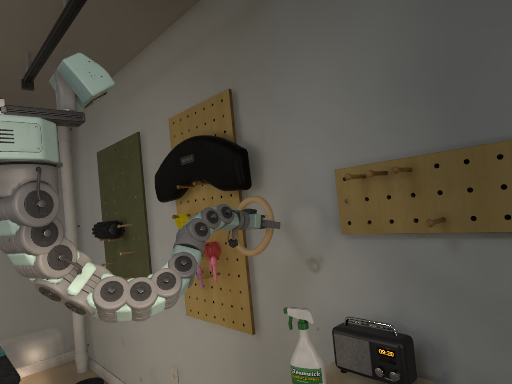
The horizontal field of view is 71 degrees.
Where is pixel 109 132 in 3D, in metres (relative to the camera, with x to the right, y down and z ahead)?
(-1.216, -0.494, 2.962)

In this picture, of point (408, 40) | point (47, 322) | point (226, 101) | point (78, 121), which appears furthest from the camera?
point (47, 322)

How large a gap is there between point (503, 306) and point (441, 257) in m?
0.20

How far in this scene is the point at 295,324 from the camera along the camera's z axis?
1542 mm

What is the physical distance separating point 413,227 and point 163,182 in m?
1.45

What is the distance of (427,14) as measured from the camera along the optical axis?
1.09m

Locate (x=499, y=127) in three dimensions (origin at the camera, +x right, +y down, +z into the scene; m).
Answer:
(0.659, -0.175, 0.966)

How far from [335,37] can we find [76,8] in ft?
3.84

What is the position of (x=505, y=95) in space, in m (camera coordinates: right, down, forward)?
(0.666, -0.258, 0.953)

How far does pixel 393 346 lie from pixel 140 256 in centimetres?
195.2

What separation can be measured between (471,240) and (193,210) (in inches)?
55.20

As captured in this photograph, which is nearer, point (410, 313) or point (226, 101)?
point (410, 313)

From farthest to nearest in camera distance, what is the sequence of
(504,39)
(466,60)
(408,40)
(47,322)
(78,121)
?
(47,322) → (408,40) → (466,60) → (504,39) → (78,121)

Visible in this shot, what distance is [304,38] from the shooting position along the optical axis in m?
1.44

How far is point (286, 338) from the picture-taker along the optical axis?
62.40 inches

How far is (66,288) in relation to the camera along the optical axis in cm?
81.5

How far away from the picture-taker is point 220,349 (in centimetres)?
195.4

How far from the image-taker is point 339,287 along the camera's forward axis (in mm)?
1367

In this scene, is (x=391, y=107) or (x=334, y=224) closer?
(x=391, y=107)

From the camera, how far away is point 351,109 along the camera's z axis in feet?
4.25

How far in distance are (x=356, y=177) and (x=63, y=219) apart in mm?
3687

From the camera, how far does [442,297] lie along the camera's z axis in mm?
1094

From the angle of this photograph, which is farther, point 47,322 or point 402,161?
point 47,322
